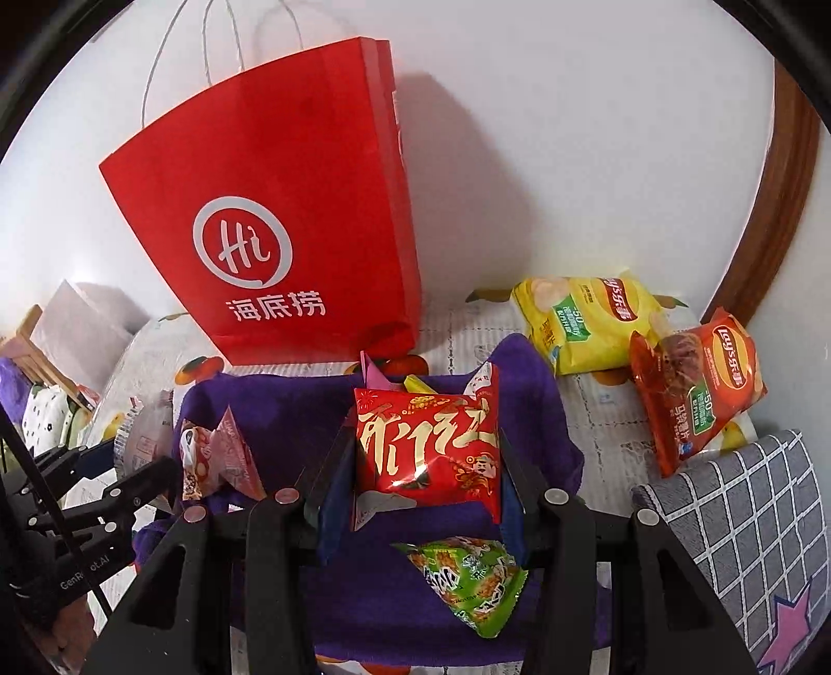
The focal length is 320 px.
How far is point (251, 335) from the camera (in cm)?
27.9
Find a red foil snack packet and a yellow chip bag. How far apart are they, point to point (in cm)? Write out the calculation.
Red foil snack packet: at (425, 448), depth ≈ 9.3 cm
Yellow chip bag: at (581, 322), depth ≈ 25.8 cm
Gap across the image ≈ 15.0 cm
Depth gap = 25.8 − 9.3 = 16.5 cm
Total distance = √(gap across the image² + depth gap²) = √(15.0² + 16.5²) = 22.3 cm
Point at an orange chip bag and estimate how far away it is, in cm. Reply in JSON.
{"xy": [670, 380], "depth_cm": 20.8}
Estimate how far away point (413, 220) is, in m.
0.31
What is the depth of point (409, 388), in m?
0.22
